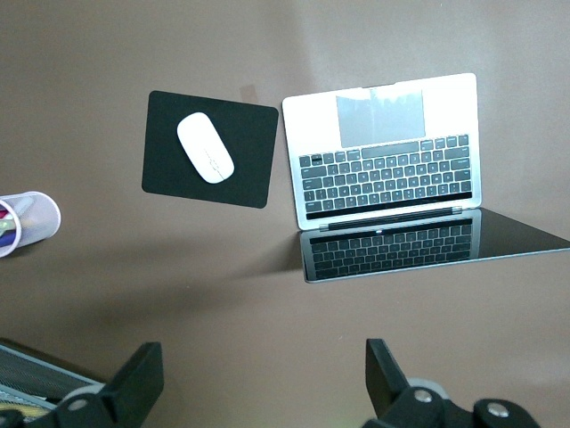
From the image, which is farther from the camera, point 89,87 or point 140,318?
point 140,318

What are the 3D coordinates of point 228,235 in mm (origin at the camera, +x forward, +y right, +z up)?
(576, -99, -30)

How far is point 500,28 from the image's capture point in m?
0.522

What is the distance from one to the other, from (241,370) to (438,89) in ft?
1.883

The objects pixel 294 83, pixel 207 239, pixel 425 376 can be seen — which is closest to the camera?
pixel 294 83

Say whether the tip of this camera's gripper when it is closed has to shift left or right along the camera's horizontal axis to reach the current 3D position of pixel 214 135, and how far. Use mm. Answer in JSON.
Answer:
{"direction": "left", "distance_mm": 103}

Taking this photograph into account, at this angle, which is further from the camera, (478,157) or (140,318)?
(140,318)

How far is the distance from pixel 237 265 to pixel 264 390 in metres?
0.237

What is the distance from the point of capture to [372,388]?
136 millimetres

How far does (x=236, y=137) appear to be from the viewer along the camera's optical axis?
21.67 inches

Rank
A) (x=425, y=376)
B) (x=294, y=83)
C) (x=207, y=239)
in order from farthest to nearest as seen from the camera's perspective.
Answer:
(x=425, y=376), (x=207, y=239), (x=294, y=83)

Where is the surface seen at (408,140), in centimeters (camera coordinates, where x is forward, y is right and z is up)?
(54.6, 19.1, 12.3)

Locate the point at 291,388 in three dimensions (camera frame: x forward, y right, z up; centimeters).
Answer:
(61.9, 0.7, -30.7)

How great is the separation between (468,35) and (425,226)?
0.984 feet

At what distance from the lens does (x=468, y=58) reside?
52.9cm

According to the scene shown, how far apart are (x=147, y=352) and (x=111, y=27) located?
1.840 ft

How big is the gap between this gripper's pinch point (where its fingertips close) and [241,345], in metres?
0.476

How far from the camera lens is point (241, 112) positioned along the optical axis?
0.544m

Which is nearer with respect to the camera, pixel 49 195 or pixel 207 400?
pixel 49 195

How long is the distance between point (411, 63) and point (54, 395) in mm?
797

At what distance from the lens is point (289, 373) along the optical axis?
0.614 meters

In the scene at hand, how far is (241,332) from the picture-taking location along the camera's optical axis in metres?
0.602

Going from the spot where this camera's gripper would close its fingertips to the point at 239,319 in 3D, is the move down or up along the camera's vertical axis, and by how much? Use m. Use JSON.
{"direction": "down", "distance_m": 0.114}

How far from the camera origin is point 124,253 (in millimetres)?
581

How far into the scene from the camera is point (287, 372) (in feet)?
2.014

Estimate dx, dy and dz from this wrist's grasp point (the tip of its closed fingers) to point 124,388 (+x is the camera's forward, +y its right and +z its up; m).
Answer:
(-0.049, -0.045, 0.005)

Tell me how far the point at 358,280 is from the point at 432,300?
0.441 ft
